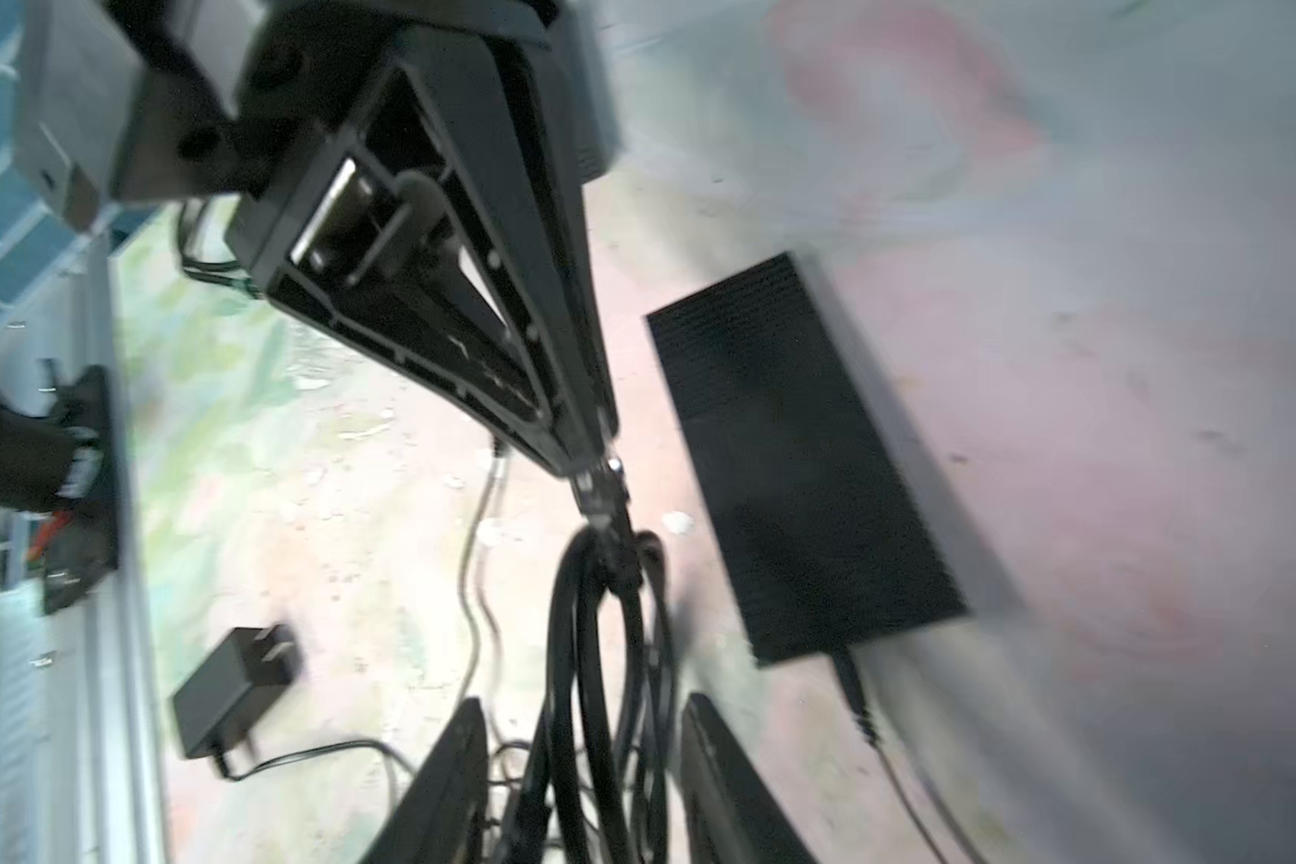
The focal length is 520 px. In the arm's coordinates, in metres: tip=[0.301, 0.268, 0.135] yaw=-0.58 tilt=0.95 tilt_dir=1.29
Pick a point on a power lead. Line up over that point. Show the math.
Power lead: at (856, 693)
Spot straight below the gripper: (571, 721)
Offset right in the picture: about 0.057 m
Offset up in the picture: about 0.001 m
Picture right, in the arm's axes = (cos(yaw), sin(yaw)) = (cos(-0.58), sin(-0.58)) = (0.836, -0.548)
Picture up, in the arm's axes = (-sin(yaw), cos(yaw)) = (0.548, 0.836)
Move = offset right * picture right + offset up * picture up = 0.057 * (0.836, -0.548) + 0.001 * (0.548, 0.836) = (0.048, -0.030) m
Goal = tip + move = (0.301, 0.268) + (0.048, -0.030) = (0.349, 0.238) m
Length of the move = sqrt(0.048^2 + (-0.030)^2) = 0.057 m
Lined up to begin with (within 0.02 m)? 0.057 >= 0.02, so no
